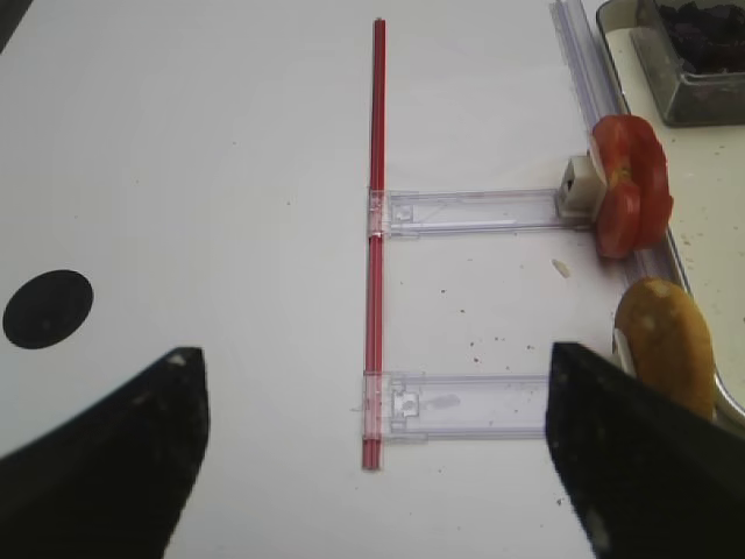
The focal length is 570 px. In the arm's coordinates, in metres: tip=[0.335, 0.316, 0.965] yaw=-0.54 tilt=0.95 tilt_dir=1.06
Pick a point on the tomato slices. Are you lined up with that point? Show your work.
Tomato slices: at (629, 184)
Where the gripper would land if it went straight down: (391, 530)
Offset right in the picture ≈ 0.146 m
Offset up in the picture ≈ 0.173 m
Picture right, in the arm's axes = (cos(yaw), sin(yaw)) = (cos(-0.54), sin(-0.54)) = (0.858, -0.514)
Picture up, in the arm's axes = (-sin(yaw), cos(yaw)) = (0.514, 0.858)
Move = offset right * picture right + offset up * picture up = 0.146 * (0.858, -0.514) + 0.173 * (0.514, 0.858) = (0.214, 0.073) m
Goal = tip + move = (0.335, 0.316) + (0.214, 0.073) = (0.549, 0.389) m
Length of the move = sqrt(0.214^2 + 0.073^2) = 0.226 m
Lined up (within 0.02 m)? 0.226 >= 0.02, so no
